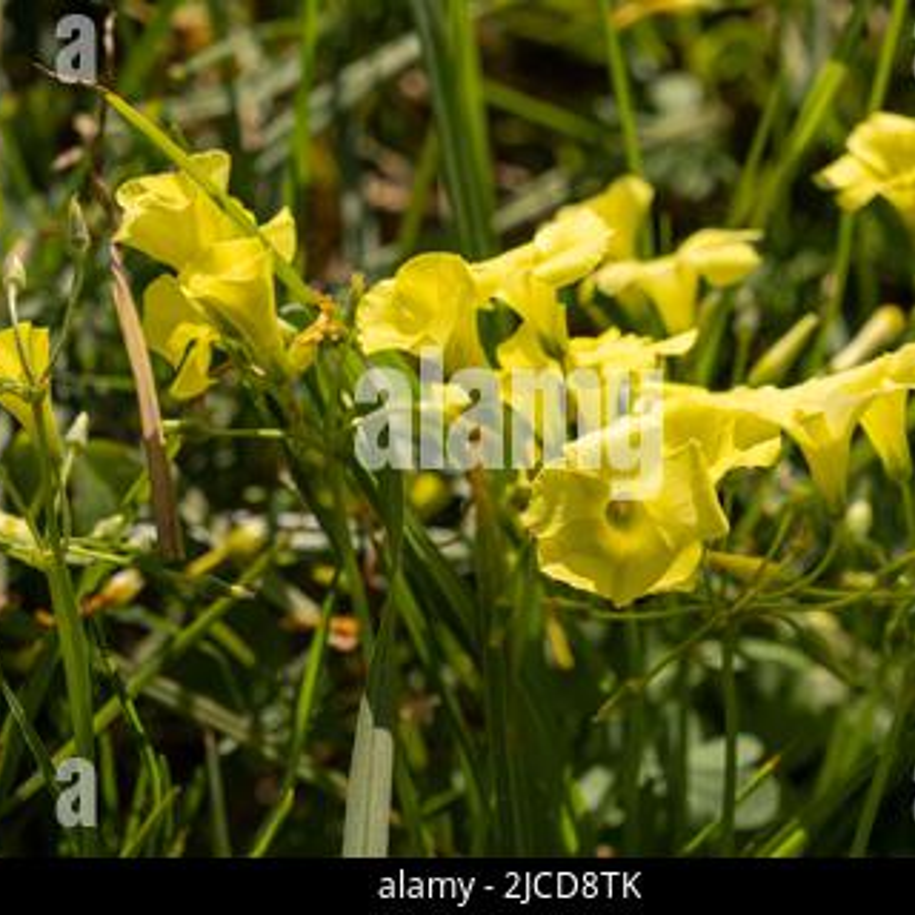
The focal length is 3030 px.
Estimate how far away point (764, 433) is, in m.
0.487
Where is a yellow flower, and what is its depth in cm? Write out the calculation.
Location: (644, 496)
Edges: (547, 573), (747, 413)
Size in pixels = √((747 - 547)² + (573 - 413)²) = 256 px
Physical size ≈ 4.0 cm
Distance = focal length × physical size / size in pixels = 3030 × 4.0 / 256 = 47.3 cm
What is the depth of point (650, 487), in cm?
46.5
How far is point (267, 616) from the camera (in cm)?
60.7
